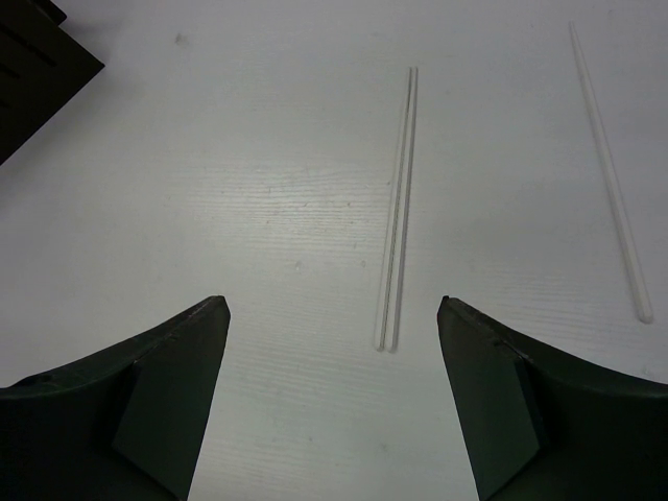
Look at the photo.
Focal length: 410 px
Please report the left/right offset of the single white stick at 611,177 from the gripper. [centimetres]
right by 19.4
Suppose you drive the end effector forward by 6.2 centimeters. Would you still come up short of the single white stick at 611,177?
Yes
